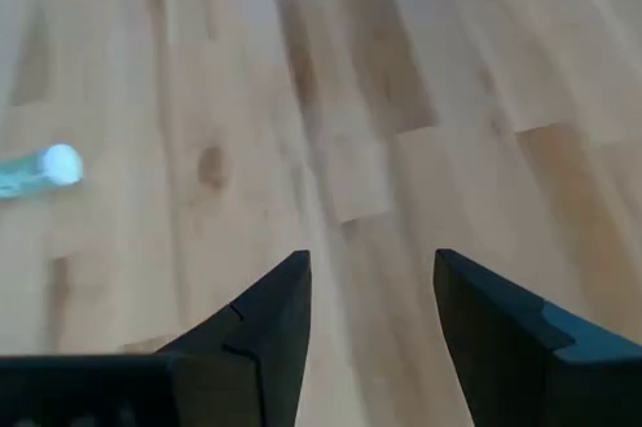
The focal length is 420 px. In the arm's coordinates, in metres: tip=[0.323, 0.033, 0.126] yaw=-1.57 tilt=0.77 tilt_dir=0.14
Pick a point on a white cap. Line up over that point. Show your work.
White cap: at (62, 163)
Spot straight below the gripper: (391, 323)
Error right in the image ≈ -0.206 m
Error up in the image ≈ 0.099 m
Image right, in the arm's axes = (cos(yaw), sin(yaw)) = (cos(-1.57), sin(-1.57)) = (0.001, -1.000)
Image up, in the arm's axes = (-sin(yaw), cos(yaw)) = (1.000, 0.001)
Move = error right * image right + error up * image up = -0.206 * (0.001, -1.000) + 0.099 * (1.000, 0.001) = (0.099, 0.206) m
Target = tip + move = (0.323, 0.033) + (0.099, 0.206) = (0.422, 0.239) m
Distance to move = sqrt(0.099^2 + 0.206^2) = 0.229 m
Already lined up (within 0.02 m)? 0.229 >= 0.02, so no
